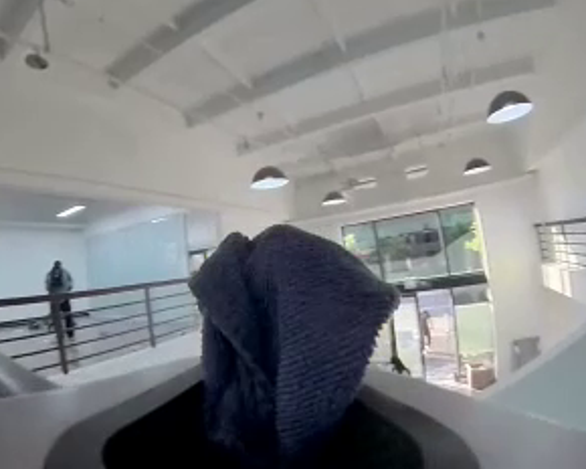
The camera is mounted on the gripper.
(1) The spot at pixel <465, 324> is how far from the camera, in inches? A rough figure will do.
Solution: 267in
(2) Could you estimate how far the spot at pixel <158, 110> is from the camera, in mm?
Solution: 4176mm
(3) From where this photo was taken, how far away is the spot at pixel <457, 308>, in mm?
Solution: 6868mm
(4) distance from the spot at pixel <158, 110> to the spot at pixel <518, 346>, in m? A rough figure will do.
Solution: 8.62m
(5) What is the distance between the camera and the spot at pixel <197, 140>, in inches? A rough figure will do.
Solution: 195in
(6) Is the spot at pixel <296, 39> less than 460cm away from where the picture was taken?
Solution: Yes
